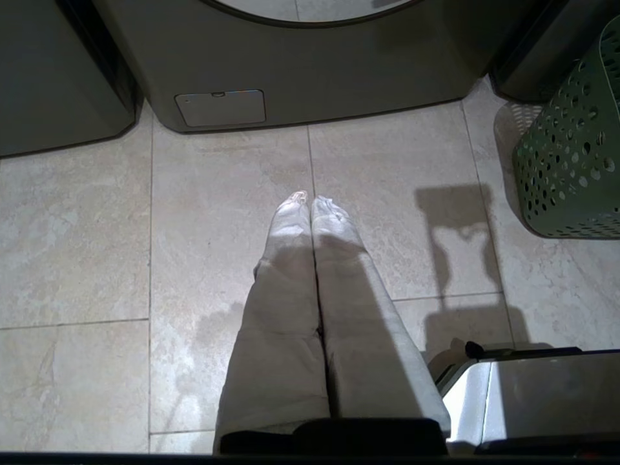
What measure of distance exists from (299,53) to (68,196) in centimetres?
56.4

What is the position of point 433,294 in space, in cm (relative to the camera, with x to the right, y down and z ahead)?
(23.5, 11.9, 83.4)

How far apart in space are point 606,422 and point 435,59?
0.606 meters

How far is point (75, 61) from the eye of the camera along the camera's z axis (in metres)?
0.671

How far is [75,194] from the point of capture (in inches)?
33.88

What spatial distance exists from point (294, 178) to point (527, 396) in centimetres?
55.5

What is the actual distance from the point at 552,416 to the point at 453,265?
351 millimetres

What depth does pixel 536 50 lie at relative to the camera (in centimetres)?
82.5

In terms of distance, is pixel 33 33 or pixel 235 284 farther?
pixel 235 284

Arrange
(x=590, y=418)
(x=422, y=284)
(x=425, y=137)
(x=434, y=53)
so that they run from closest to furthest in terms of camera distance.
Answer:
(x=590, y=418), (x=434, y=53), (x=422, y=284), (x=425, y=137)

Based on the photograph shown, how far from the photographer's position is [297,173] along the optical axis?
893 millimetres

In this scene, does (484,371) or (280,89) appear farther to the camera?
(280,89)

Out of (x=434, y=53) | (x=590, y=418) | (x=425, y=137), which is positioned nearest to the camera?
(x=590, y=418)

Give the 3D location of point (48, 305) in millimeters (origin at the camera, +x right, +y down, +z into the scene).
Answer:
(-522, 145, 799)

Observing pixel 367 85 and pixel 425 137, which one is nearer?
pixel 367 85

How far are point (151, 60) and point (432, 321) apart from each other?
68.0cm

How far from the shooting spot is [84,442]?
2.426 ft

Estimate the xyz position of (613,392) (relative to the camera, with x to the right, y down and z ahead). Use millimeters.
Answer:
(370, 197, 550)

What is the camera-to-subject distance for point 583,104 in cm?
65.4

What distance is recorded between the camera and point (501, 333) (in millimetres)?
819

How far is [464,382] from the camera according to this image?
0.543 meters

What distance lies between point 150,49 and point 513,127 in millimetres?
746

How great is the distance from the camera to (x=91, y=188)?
0.866 metres
